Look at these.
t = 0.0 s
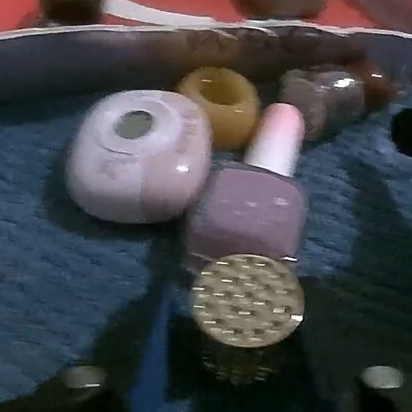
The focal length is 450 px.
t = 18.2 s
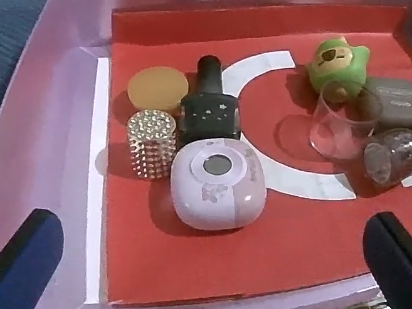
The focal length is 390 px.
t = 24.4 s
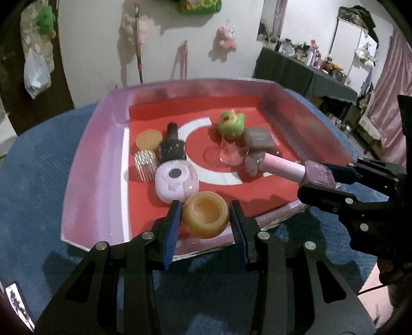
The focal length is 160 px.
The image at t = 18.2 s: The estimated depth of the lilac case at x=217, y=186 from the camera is 174 millimetres.
